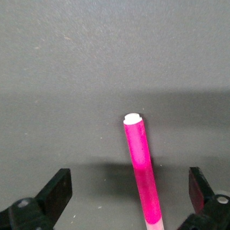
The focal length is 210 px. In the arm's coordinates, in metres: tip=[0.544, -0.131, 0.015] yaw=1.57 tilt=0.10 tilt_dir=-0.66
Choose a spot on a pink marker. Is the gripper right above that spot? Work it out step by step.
Pink marker: at (142, 171)
Spot straight below the gripper: (133, 170)
Error right in the picture ≈ 0.009 m
Error up in the picture ≈ 0.007 m
Picture right, in the arm's axes = (cos(yaw), sin(yaw)) = (cos(1.57), sin(1.57)) = (0.001, 1.000)
Picture up, in the arm's axes = (-sin(yaw), cos(yaw)) = (-1.000, 0.001)
Move = error right × picture right + error up × picture up = 0.009 × (0.001, 1.000) + 0.007 × (-1.000, 0.001) = (-0.007, 0.009) m
Target = tip + move = (0.544, -0.131) + (-0.007, 0.009) = (0.537, -0.122) m
Distance to move = √((-0.007)² + 0.009²) = 0.011 m
Lined up (within 0.02 m)? 0.011 < 0.02, so yes
